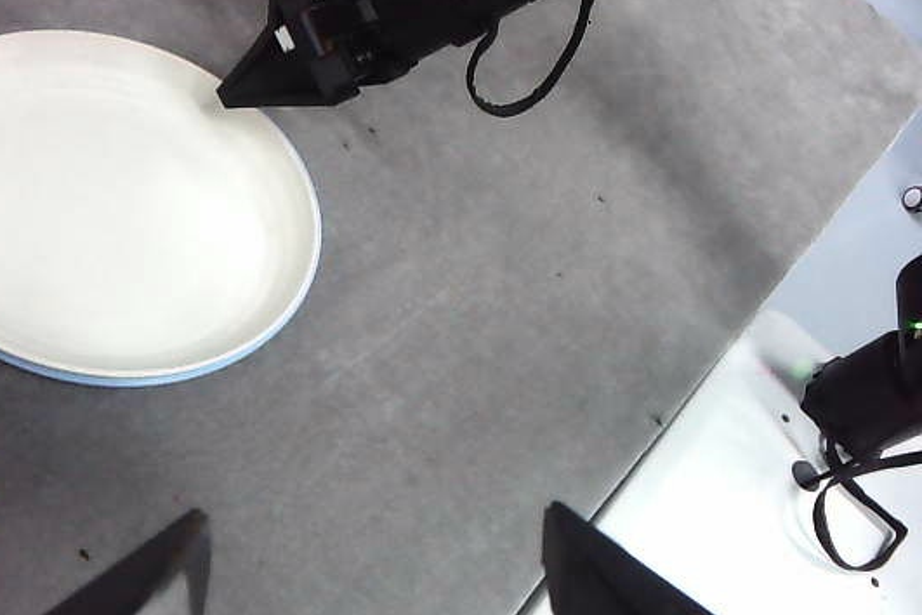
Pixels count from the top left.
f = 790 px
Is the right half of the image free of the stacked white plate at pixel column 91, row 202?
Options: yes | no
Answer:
yes
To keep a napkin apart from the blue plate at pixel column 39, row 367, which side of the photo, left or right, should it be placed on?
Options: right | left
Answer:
right
